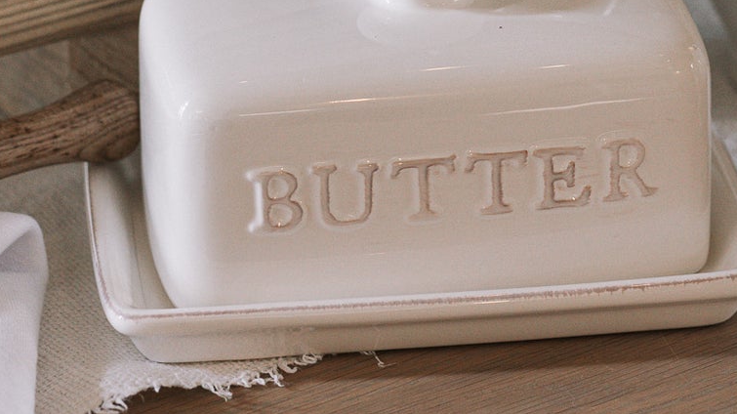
**Question:** What's the camera's distance to the butter dish lid at pixel (413, 21)? Reply in plain English.
**Answer:** 0.893 m from the camera.

